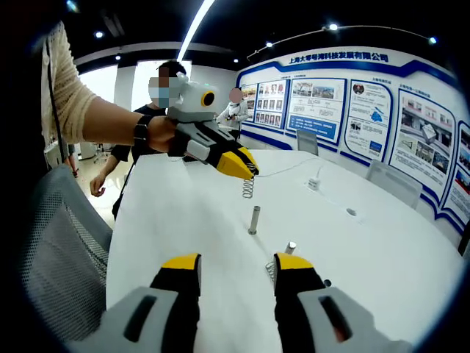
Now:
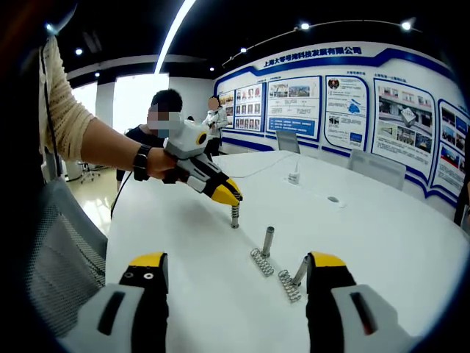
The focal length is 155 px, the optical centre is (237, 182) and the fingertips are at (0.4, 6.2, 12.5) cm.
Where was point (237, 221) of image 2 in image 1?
[255, 228]
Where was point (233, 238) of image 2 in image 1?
[249, 245]
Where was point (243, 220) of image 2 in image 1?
[260, 226]
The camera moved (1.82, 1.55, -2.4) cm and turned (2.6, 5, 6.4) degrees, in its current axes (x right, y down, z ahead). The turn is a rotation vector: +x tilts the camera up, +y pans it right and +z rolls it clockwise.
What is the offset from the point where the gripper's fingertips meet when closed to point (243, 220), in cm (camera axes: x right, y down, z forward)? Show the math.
In image 1: (260, 226)
Lens distortion: small
Without the rotation = (260, 226) rotated by (-2.6, -5, -6.4) degrees = (252, 231)
Disparity in y = 231 - 220 = 11 px
Pixels from centre = 231 - 182 = 49 px
Depth = (focal length · move down - pixels from centre · move ahead) / disparity = (155 · 1.55 - 49 · (-2.4)) / 11 = (240.25 - (-117.6)) / 11 = 357.85 / 11 = 32.5 cm
Right of the camera ≈ 1.2 cm
Down from the camera ≈ 8.2 cm
From the fingertips = (right, down, depth) - fingertips = (1.2, 8.2, 32.5) - (0.4, 6.2, 12.5) = (0.8, 2.0, 20.0) cm
Between the fingers? no
